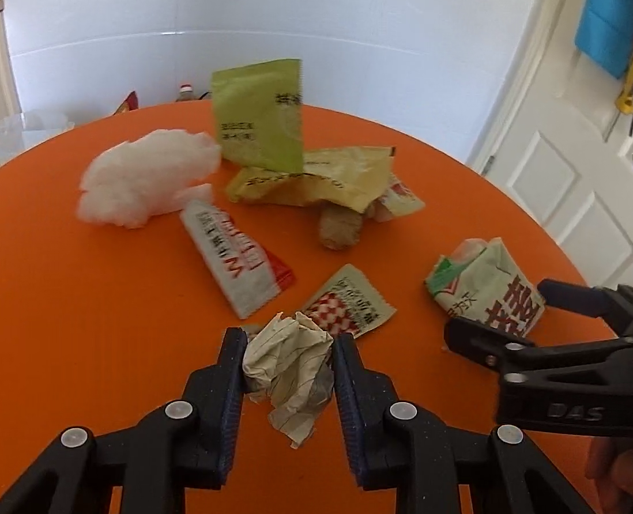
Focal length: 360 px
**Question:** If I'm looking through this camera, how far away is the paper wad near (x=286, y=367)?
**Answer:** The paper wad near (x=286, y=367) sits about 0.112 m away.

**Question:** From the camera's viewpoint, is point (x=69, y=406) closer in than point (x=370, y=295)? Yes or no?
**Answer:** yes

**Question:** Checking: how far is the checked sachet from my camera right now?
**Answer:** Looks like 0.194 m.

